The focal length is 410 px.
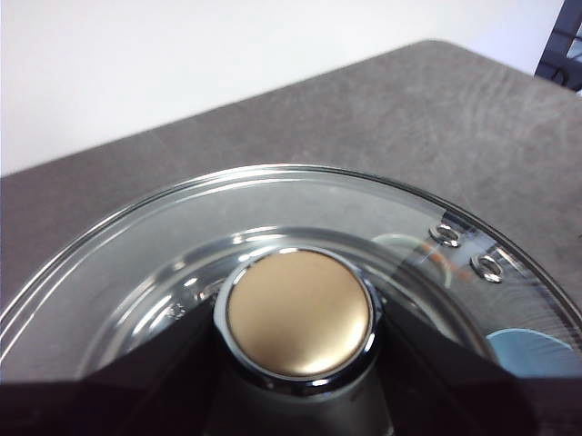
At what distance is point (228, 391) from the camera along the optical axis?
0.106m

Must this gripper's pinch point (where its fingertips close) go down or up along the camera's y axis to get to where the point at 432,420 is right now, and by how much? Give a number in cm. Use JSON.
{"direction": "down", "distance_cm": 1.8}

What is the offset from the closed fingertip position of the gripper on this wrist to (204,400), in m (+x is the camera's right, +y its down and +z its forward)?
(-0.025, 0.023, -0.020)

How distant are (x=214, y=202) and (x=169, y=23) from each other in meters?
0.474

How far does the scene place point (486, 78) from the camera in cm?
80.8

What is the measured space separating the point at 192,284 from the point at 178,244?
0.021 metres

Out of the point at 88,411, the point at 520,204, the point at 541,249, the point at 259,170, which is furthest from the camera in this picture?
the point at 520,204

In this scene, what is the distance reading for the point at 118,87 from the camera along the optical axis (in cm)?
59.2

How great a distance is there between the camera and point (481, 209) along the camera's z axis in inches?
21.16

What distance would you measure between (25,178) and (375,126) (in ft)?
1.712

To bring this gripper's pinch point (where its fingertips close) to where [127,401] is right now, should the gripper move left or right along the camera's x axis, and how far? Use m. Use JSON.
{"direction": "left", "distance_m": 0.031}

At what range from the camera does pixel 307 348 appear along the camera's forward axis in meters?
0.096

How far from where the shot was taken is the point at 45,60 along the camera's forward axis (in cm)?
51.3

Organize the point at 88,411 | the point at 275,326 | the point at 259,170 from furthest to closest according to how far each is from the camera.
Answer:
the point at 259,170 → the point at 275,326 → the point at 88,411

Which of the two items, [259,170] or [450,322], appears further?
[259,170]

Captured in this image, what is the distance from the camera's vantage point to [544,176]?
0.588 m

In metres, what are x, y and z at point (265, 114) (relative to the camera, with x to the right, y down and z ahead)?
(-0.054, -0.177, 0.702)

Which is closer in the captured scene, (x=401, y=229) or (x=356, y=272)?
(x=356, y=272)

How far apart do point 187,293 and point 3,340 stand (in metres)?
0.067

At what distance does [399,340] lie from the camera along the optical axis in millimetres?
104

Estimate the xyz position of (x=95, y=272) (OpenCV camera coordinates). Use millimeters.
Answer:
(-86, 23, 175)

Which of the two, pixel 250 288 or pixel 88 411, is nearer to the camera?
pixel 88 411

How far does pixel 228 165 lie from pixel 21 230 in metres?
0.267

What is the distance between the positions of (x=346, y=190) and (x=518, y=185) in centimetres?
45.9

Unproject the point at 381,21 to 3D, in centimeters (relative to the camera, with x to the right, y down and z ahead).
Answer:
(16.7, -39.6, 83.1)

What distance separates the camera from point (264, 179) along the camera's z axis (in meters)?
0.215

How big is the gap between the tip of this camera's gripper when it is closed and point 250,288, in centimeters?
2.9
